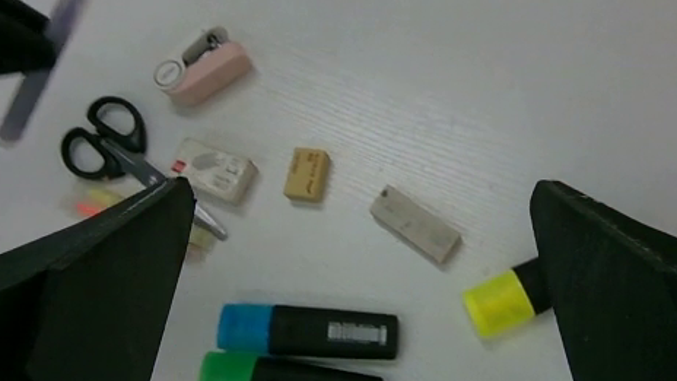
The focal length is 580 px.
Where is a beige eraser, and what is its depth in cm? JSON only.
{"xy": [310, 172], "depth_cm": 36.6}
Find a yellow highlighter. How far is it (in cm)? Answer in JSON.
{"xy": [502, 298], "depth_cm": 30.5}
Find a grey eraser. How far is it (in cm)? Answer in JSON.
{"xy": [415, 225], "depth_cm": 33.8}
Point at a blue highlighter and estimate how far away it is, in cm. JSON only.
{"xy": [310, 330], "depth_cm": 32.2}
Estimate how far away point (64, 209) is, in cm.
41.1
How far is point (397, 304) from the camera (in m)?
0.331
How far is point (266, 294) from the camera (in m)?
0.351
